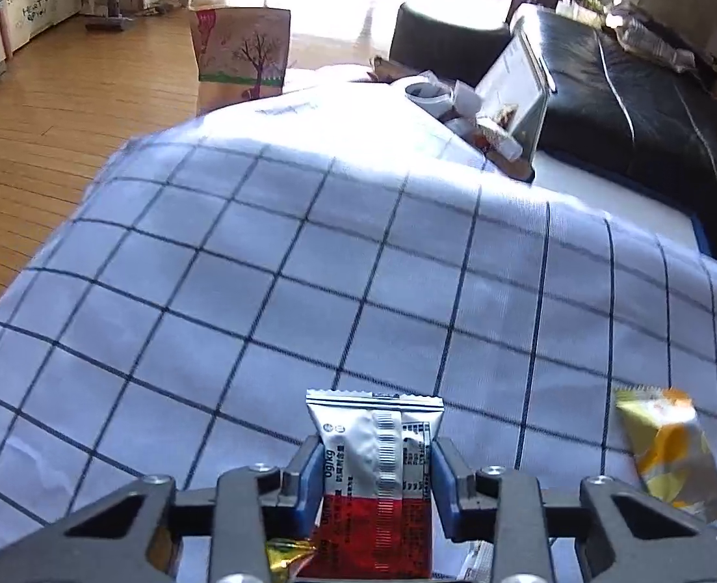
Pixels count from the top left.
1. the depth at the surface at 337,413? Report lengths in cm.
Maybe 13.6 cm.
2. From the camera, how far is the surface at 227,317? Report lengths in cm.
That's 20.7 cm.
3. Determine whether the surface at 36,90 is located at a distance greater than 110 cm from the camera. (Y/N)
Y
